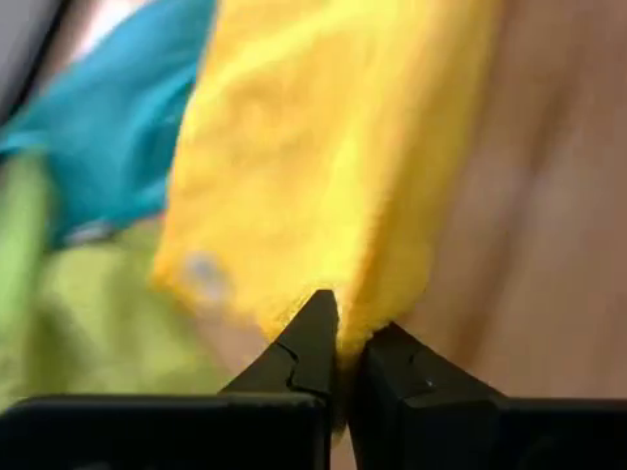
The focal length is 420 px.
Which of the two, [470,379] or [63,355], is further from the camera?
[63,355]

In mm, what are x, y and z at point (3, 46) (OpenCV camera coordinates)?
(-279, -170, 371)

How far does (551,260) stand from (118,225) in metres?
0.280

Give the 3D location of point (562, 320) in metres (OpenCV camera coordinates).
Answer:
(0.131, 0.045, 0.224)

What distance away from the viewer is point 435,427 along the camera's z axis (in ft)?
0.162

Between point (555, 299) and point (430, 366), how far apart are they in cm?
19.4

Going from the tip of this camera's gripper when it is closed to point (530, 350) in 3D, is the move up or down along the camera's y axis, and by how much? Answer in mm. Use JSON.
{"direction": "down", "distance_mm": 41}

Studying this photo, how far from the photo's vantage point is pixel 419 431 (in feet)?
0.177

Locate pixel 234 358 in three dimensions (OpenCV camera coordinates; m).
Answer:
(-0.050, 0.077, 0.263)

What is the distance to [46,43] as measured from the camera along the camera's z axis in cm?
35.8

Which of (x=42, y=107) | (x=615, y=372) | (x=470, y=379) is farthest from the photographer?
(x=42, y=107)

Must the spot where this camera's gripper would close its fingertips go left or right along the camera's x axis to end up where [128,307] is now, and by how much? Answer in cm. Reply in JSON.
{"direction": "left", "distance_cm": 12.6}

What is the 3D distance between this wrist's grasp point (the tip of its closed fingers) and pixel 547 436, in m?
0.074

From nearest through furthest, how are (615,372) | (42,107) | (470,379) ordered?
(470,379) → (615,372) → (42,107)

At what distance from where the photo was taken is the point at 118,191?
305mm

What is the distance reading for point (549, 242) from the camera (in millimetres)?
232

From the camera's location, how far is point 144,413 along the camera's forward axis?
3.4cm

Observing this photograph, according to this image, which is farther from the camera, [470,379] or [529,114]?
[529,114]

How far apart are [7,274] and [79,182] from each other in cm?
8.3

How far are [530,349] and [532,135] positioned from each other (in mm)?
120

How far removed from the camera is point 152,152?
0.990ft

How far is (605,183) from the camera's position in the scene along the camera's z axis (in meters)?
0.230

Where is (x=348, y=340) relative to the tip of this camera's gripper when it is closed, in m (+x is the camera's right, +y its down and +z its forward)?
(-0.001, 0.001, -0.025)

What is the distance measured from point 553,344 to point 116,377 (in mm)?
252

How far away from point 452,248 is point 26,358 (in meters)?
0.268

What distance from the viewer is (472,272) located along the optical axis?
24.0cm

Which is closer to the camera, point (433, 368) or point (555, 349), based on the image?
point (433, 368)
